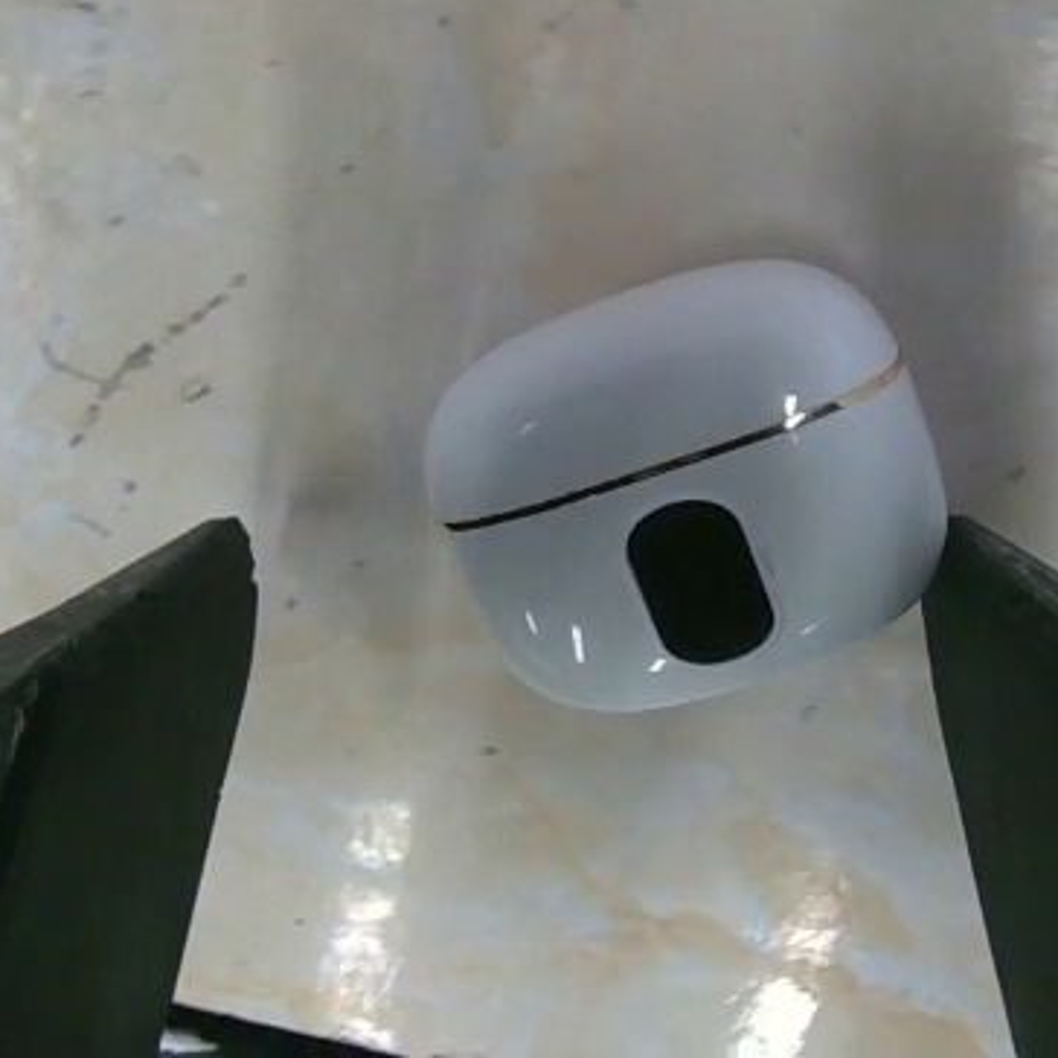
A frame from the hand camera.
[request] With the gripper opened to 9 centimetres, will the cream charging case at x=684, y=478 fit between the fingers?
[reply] yes
